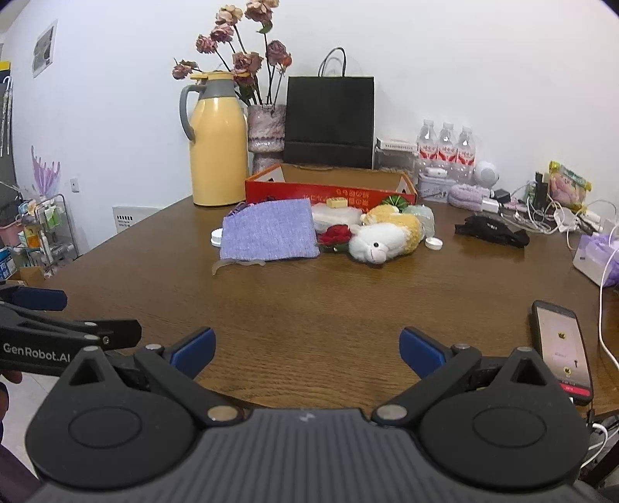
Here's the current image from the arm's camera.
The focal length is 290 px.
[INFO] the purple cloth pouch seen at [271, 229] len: 134 mm
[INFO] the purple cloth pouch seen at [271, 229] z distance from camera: 407 mm
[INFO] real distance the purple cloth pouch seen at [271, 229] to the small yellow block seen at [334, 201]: 129 mm
